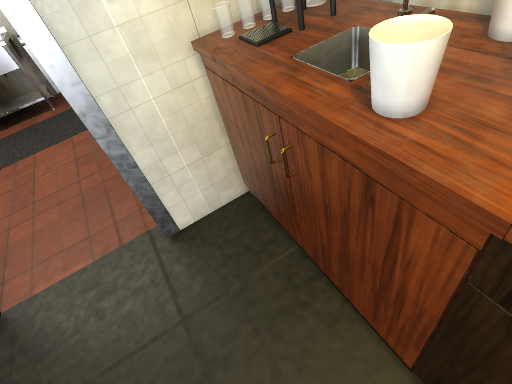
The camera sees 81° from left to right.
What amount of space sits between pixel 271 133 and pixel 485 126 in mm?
660

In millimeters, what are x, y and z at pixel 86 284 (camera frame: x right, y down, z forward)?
(-1064, 581, 1866)

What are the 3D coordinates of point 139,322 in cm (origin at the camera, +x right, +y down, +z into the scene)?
(-63.1, 70.7, 161.1)

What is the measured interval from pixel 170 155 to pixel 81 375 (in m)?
1.199

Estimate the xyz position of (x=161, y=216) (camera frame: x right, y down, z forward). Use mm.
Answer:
(-592, 153, 1861)

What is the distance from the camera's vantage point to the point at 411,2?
1.120 m

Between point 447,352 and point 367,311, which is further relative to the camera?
point 367,311

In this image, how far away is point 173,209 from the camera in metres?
1.887

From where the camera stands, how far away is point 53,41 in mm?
1143

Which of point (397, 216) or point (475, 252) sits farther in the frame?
point (397, 216)

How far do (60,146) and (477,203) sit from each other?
3757 mm

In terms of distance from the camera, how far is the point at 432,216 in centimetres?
61.3

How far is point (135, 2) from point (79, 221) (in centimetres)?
172.1

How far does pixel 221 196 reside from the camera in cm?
203.3

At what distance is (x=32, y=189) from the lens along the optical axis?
9.070ft

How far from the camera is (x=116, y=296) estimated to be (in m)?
1.757

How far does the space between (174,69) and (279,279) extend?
3.923 feet

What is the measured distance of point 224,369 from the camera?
4.463 feet

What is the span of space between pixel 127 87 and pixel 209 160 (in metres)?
0.617

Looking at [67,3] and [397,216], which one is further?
[67,3]

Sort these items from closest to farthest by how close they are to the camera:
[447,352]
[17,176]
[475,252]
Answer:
[475,252]
[447,352]
[17,176]

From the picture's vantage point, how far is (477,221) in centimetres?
49.7

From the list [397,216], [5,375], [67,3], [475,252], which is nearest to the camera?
[475,252]
